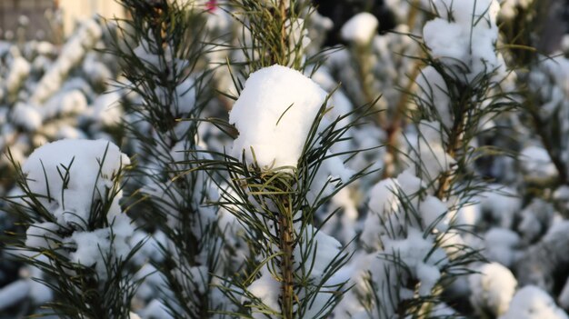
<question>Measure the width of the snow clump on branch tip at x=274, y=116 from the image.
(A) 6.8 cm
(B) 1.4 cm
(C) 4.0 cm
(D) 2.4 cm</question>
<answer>A</answer>
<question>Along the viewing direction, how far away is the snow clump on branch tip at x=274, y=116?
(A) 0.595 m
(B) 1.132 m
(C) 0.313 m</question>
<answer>A</answer>
